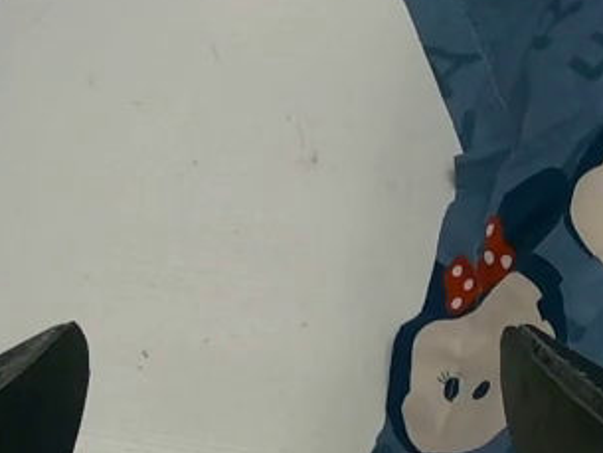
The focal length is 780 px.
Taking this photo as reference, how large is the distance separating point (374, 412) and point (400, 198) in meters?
0.180

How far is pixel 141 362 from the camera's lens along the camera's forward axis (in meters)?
0.533

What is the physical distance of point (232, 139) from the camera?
2.088 ft

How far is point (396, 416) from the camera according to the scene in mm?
536

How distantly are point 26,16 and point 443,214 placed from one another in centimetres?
39.0

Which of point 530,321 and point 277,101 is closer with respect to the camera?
point 530,321

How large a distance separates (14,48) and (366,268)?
1.125 ft

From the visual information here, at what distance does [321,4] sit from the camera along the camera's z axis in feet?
2.383

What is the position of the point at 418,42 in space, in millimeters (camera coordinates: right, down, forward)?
(108, -170, 721)

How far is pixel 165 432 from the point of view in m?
0.512

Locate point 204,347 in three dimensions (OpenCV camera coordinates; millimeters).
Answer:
(-68, 84, 545)

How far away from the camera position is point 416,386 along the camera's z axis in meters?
0.540

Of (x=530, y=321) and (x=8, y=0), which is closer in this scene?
(x=530, y=321)

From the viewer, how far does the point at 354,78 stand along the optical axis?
68.8 cm

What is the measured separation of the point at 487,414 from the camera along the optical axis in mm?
483

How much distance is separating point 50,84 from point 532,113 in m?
0.382

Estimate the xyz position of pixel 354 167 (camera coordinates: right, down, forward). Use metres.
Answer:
(0.044, -0.049, 0.640)

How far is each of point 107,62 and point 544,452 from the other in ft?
1.966

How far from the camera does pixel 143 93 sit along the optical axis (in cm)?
64.7

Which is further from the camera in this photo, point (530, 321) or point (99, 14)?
point (99, 14)

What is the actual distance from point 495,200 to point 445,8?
0.779 ft
